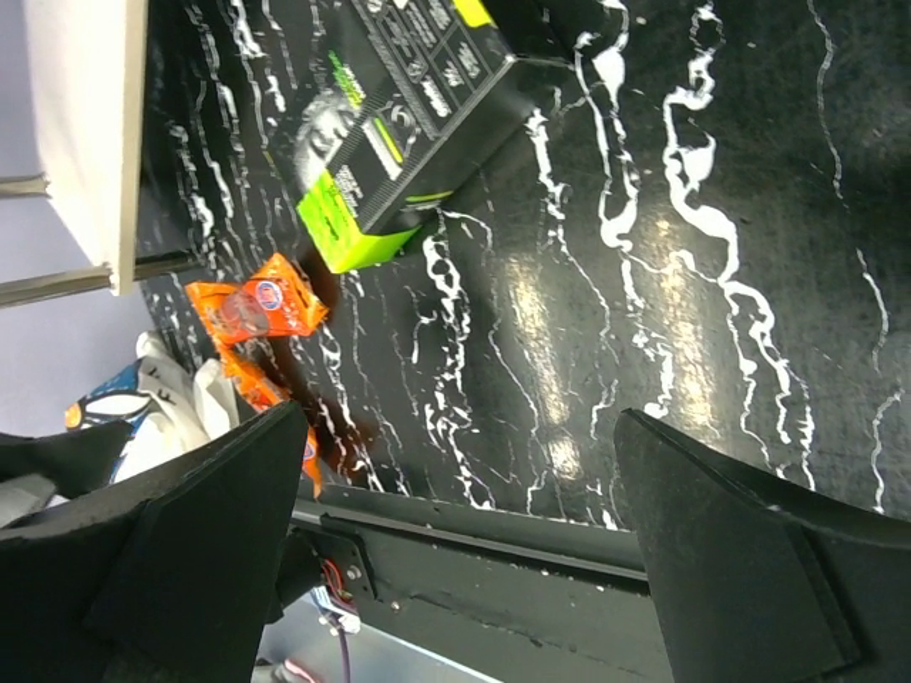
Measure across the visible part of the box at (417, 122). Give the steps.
Real size ≈ 10.8 cm
Edge pixels: (325, 33), (471, 174)
Apparent size = √((471 − 325)² + (174 − 33)²) = 203 px
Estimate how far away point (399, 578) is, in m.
0.521
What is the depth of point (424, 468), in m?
0.449
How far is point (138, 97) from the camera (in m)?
0.463
